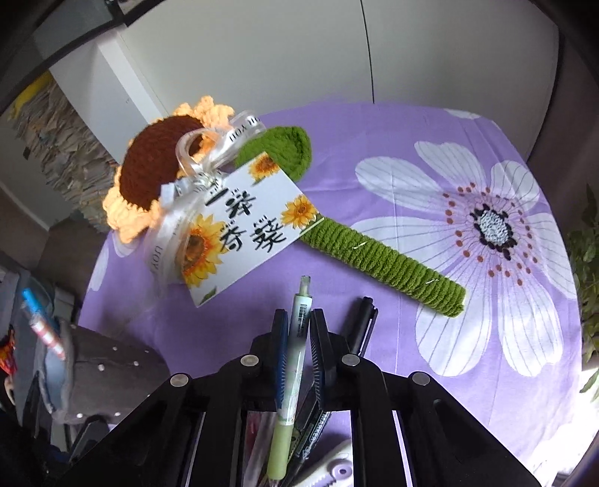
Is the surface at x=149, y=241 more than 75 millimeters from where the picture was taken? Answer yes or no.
Yes

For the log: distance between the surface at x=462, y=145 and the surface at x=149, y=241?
322 millimeters

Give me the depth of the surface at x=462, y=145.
191 millimeters

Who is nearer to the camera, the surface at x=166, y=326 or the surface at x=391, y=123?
The surface at x=166, y=326

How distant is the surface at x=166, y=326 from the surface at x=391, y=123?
322 millimeters

